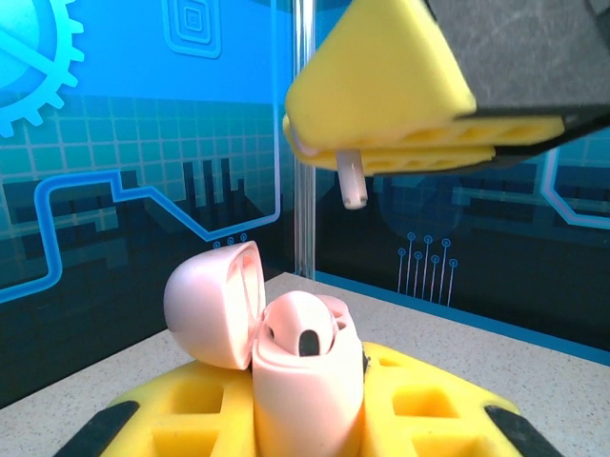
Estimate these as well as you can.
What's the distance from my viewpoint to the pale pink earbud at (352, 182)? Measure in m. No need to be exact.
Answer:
The pale pink earbud at (352, 182) sits about 0.09 m away.
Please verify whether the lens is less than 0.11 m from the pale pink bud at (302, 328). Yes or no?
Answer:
yes
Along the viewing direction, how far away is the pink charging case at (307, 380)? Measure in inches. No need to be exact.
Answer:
The camera is 2 in from the pink charging case at (307, 380).
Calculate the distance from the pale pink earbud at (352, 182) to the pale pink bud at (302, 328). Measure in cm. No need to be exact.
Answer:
4 cm
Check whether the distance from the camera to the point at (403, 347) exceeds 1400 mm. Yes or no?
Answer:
no
